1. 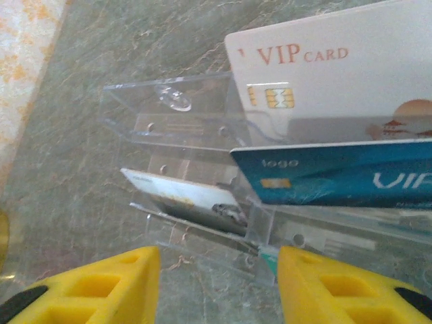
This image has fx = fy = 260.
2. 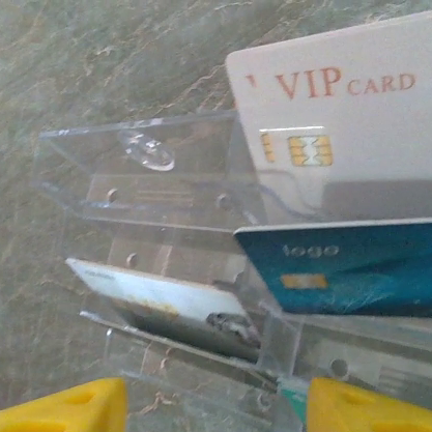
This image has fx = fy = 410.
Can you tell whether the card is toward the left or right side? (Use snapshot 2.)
right
